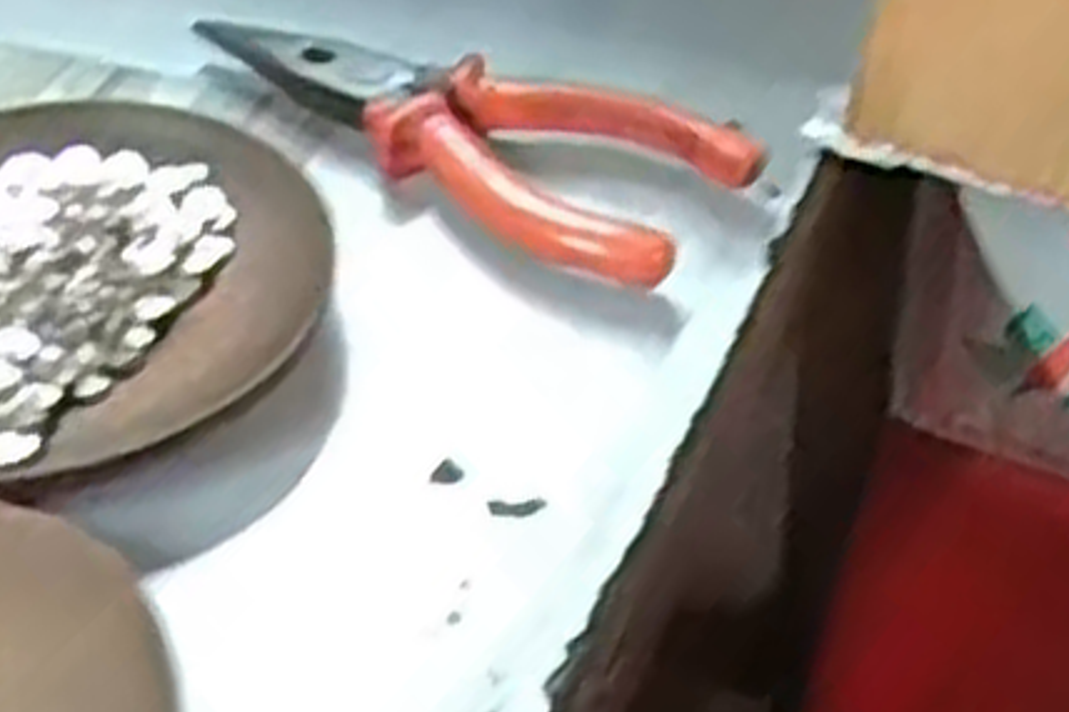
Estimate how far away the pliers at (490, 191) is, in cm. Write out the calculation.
Edges: (191, 28), (765, 173)
Physical span parallel to the image plane ≈ 13.9 cm
Apparent span = sqrt((765 - 191)^2 + (173 - 28)^2) = 592 px
Focal length ≈ 1860 px
Depth = focal length * physical span / apparent span = 1860 * 13.9 / 592 = 43.7 cm
